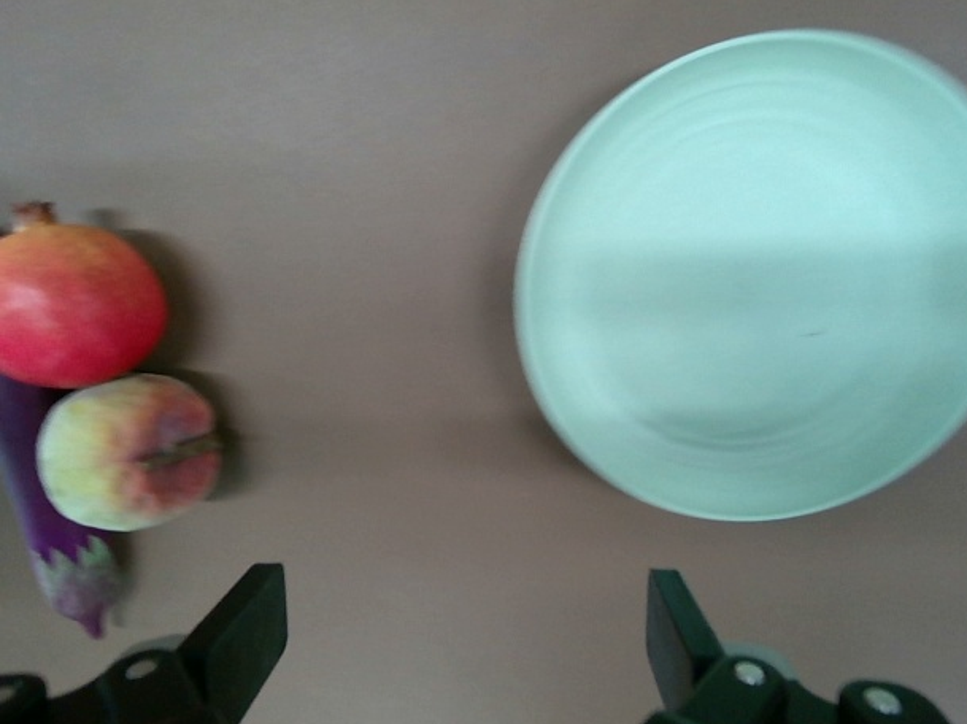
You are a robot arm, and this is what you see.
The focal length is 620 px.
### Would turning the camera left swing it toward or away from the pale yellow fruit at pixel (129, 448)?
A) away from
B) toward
B

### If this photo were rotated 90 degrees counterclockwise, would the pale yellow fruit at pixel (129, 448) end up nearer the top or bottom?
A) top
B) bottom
B

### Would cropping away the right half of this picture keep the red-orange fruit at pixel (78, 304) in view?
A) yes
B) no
A

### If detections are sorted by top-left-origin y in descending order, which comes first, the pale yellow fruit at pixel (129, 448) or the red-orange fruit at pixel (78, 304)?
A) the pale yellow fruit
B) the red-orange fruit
A

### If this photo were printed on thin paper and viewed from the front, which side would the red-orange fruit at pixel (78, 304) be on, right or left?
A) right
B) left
B

